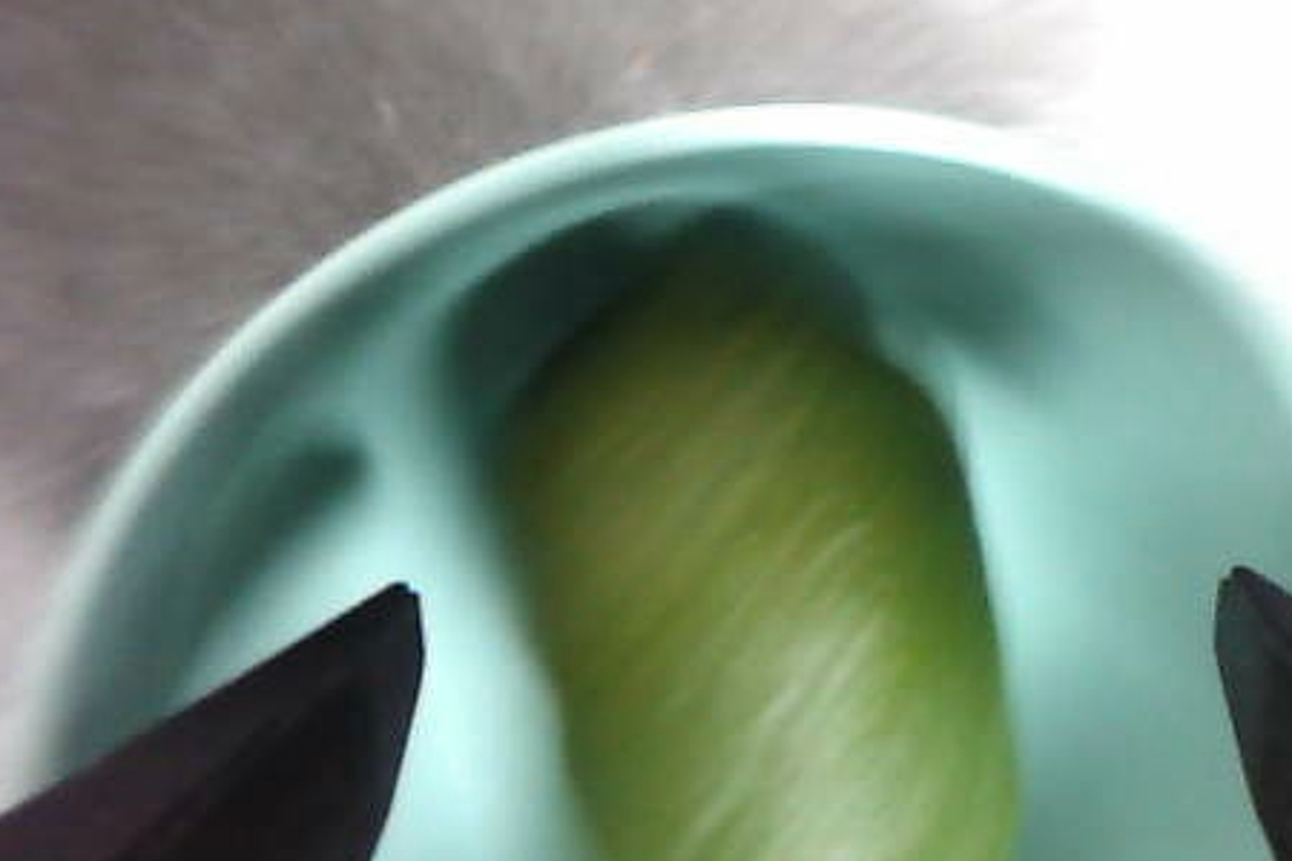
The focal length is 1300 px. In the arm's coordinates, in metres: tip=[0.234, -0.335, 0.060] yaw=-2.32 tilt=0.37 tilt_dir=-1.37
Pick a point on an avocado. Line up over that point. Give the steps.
Avocado: pixel (762, 627)
Spot straight below the gripper: (836, 612)
Gap right in the picture ≈ -0.007 m
Gap up in the picture ≈ -0.001 m
Picture right, in the arm's axes = (cos(yaw), sin(yaw)) = (cos(-2.32), sin(-2.32)) = (-0.681, -0.732)
Picture up, in the arm's axes = (-sin(yaw), cos(yaw)) = (0.732, -0.681)
Move = gap right × picture right + gap up × picture up = -0.007 × (-0.681, -0.732) + (-0.001) × (0.732, -0.681) = (0.004, 0.006) m
Goal = tip + move = (0.234, -0.335) + (0.004, 0.006) = (0.238, -0.329) m
Length of the move = √(0.004² + 0.006²) = 0.007 m
Lined up to begin with (within 0.02 m)? 0.007 < 0.02, so yes
